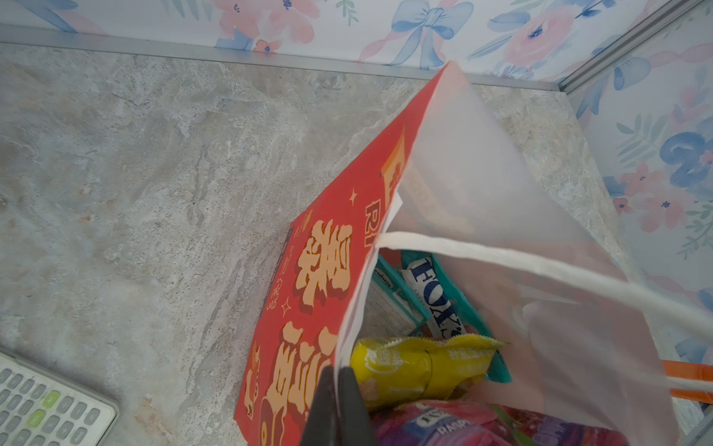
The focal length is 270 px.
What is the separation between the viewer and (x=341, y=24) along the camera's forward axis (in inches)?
16.33

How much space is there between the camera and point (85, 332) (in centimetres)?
23.4

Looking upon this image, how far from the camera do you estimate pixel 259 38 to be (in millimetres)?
394

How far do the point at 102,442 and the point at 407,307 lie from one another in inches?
11.43

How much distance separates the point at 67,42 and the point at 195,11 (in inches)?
5.88

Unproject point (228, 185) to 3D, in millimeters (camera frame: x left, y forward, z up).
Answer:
(159, 322, 43)

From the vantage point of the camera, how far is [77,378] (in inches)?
8.80

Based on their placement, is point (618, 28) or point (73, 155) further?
point (618, 28)

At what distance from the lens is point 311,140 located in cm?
38.5

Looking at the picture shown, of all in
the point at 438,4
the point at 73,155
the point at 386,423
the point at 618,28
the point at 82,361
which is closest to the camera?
the point at 386,423

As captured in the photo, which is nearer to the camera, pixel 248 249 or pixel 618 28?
pixel 248 249

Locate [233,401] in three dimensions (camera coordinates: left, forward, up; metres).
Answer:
(0.128, 0.265, -0.172)

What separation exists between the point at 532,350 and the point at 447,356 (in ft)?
0.203

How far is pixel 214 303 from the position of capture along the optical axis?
11.12 inches

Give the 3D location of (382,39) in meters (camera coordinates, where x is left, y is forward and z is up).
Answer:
(-0.042, 0.461, 0.291)

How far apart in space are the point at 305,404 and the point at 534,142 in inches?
26.56

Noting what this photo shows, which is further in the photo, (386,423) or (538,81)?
(538,81)

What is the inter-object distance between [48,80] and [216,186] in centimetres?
20.4

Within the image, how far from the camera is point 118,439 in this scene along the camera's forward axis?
0.224 metres

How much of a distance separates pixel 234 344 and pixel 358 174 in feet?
0.802

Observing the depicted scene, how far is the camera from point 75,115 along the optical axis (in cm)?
27.8

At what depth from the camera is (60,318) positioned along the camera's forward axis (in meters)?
0.230

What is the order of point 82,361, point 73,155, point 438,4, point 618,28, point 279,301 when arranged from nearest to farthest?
point 279,301 → point 82,361 → point 73,155 → point 438,4 → point 618,28
